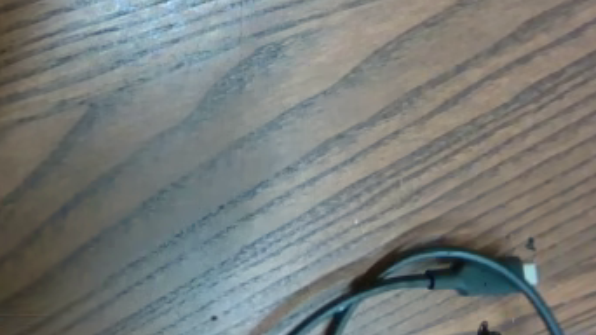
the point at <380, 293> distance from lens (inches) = 8.0
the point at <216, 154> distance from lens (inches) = 6.4
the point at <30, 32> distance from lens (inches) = 5.2
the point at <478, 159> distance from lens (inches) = 7.9
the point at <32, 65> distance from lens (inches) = 5.3
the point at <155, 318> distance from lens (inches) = 6.8
